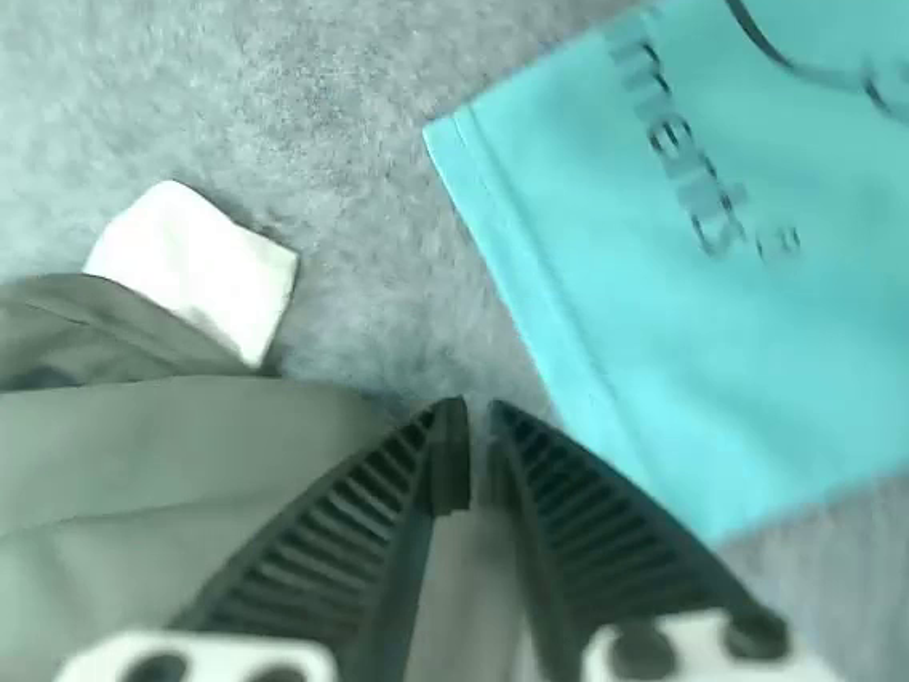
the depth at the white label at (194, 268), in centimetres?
Estimated at 23.3 cm.
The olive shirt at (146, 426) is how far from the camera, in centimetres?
About 20.7 cm from the camera.
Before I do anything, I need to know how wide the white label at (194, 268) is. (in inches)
About 1.5 in across.
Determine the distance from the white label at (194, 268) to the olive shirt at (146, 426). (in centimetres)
Roughly 5.3 cm in a straight line.
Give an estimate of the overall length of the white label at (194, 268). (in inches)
My estimate is 2.4 in.
